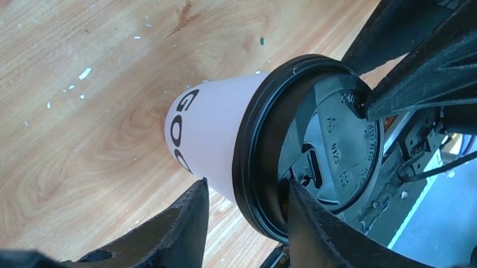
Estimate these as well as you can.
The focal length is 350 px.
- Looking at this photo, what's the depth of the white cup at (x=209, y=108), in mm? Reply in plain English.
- The distance between the camera and the white cup at (x=209, y=108) comes out to 186 mm.
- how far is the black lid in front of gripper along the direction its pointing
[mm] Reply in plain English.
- Along the tool axis, the black lid sits beyond the tool tip by 16 mm.
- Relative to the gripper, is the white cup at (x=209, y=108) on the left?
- Yep.
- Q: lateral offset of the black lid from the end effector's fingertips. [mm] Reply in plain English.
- The sideways correction needed to align the end effector with the black lid is 26 mm to the right.
